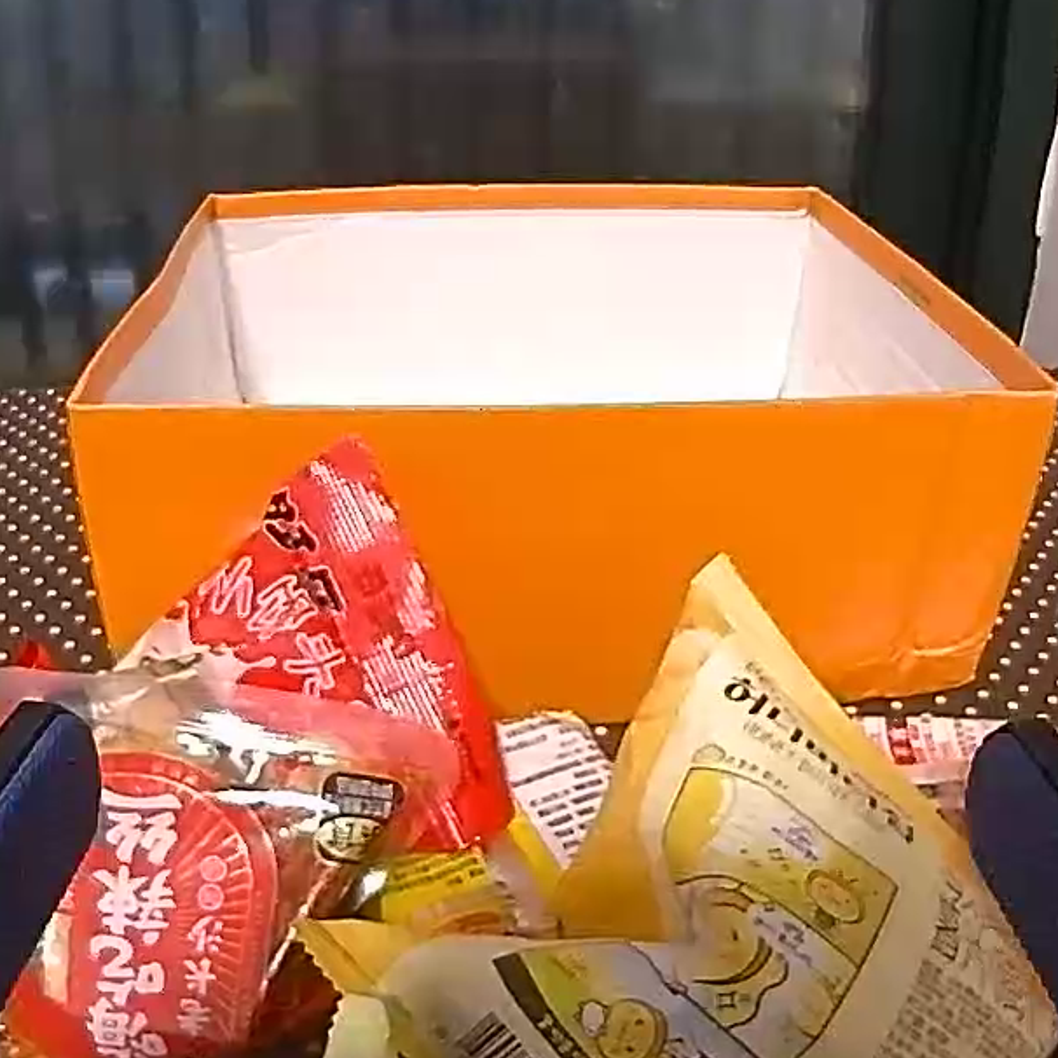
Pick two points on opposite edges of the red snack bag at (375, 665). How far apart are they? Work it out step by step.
Physical span ~ 8.2 cm
Edges: (241, 543), (505, 783)
Apparent span = sqrt((505 - 241)**2 + (783 - 543)**2) = 357 px
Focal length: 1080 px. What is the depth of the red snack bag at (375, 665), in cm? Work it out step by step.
Distance from the camera = focal length * physical span / apparent span = 1080 * 8.2 / 357 = 24.8 cm
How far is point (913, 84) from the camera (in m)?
0.678
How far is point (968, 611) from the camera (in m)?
0.313
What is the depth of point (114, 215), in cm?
70.8
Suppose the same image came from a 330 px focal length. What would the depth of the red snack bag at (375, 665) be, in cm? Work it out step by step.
Distance from the camera = focal length * physical span / apparent span = 330 * 8.2 / 357 = 7.6 cm
